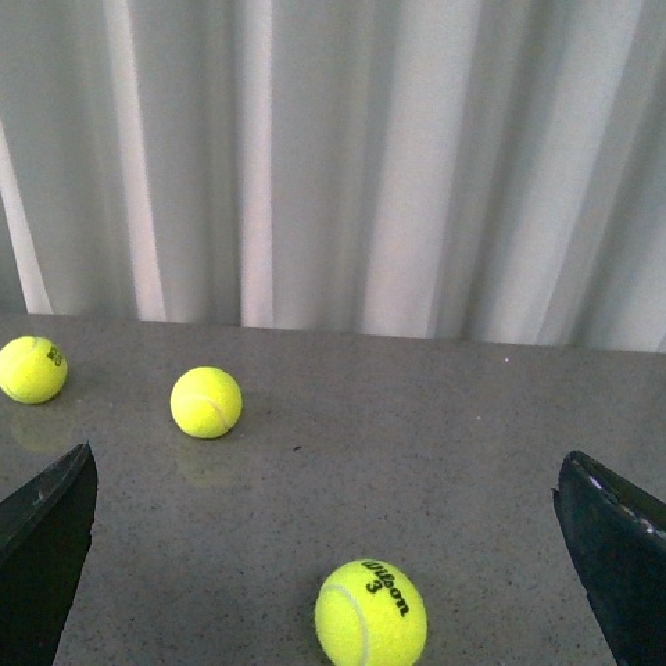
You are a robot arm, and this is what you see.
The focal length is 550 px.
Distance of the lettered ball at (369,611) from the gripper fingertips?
0.249 meters
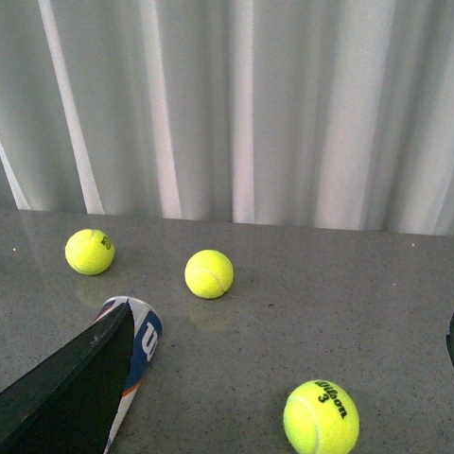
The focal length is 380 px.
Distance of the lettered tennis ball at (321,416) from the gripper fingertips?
0.250 meters
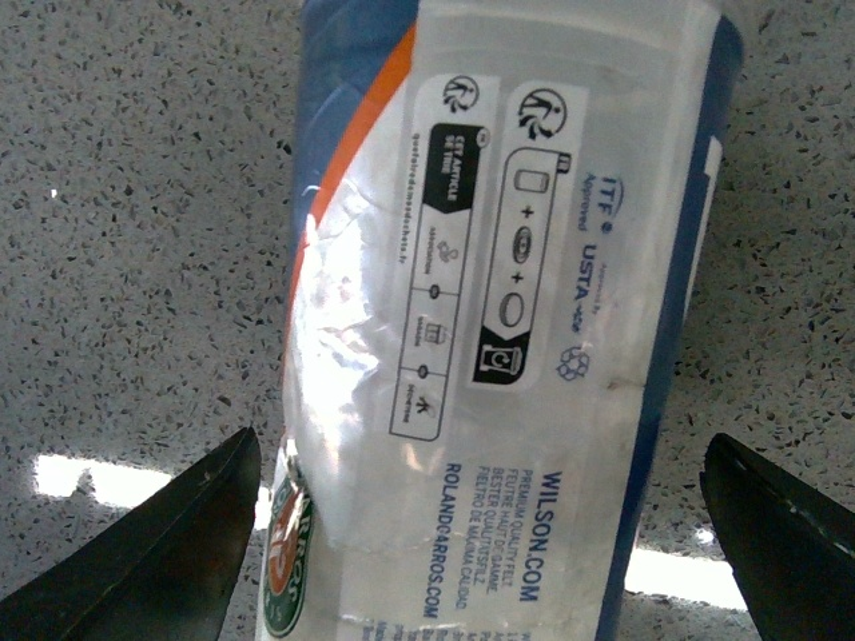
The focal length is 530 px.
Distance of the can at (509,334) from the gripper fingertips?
0.038 meters
